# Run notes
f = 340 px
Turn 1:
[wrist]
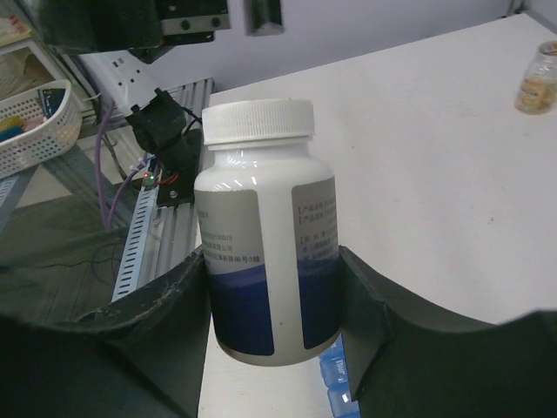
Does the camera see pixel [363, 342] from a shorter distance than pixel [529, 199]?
Yes
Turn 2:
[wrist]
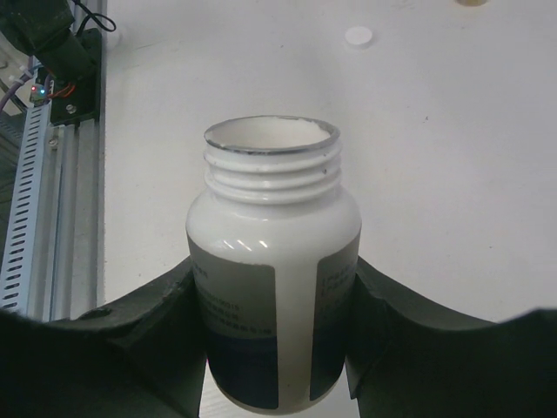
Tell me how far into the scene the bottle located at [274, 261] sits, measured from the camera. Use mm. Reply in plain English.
81 millimeters.
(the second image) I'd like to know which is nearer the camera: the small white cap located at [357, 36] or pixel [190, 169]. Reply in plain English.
That would be pixel [190, 169].
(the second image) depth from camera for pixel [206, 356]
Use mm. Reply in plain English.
Depth: 117 millimeters.
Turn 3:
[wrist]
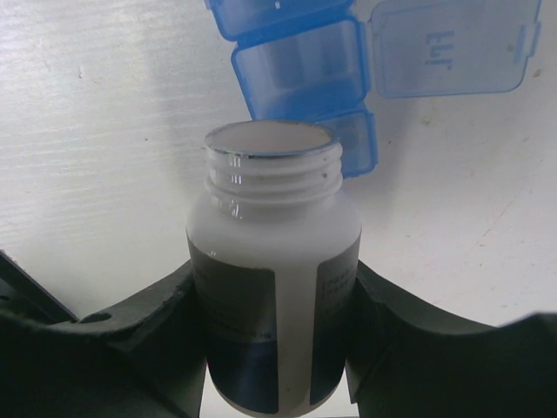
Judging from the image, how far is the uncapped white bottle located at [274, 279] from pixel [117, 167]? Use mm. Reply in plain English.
About 106 millimeters.
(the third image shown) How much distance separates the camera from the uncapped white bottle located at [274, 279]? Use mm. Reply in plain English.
Roughly 86 millimeters.
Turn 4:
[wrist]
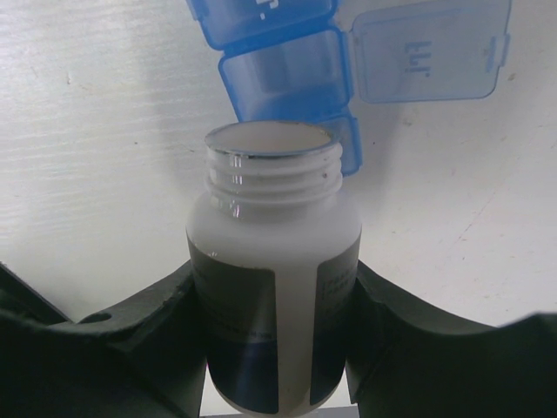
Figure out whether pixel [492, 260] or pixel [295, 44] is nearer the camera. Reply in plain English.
The nearer one is pixel [295, 44].
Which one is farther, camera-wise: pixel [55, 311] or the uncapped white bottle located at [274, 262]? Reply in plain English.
Looks like pixel [55, 311].
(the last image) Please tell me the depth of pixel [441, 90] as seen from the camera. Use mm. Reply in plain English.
Somewhere near 112 millimeters.
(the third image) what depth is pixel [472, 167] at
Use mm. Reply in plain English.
About 151 millimeters from the camera.
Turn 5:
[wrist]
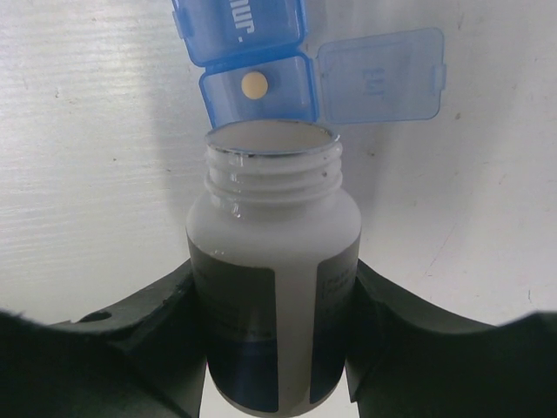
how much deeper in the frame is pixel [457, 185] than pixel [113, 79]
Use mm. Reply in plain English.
Around 33 millimeters, I think.
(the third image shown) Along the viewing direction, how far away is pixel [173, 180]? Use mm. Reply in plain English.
It's roughly 158 millimeters from the lens.
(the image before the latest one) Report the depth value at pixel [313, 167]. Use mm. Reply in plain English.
About 87 millimeters.
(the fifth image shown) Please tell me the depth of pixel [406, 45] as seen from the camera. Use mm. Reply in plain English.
Approximately 103 millimeters.
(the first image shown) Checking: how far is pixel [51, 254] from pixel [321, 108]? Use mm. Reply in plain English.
The distance is about 602 millimeters.
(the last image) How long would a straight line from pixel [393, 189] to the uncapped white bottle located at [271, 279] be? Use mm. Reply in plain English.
It's about 104 millimeters.
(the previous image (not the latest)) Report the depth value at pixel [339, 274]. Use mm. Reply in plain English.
About 96 millimeters from the camera.
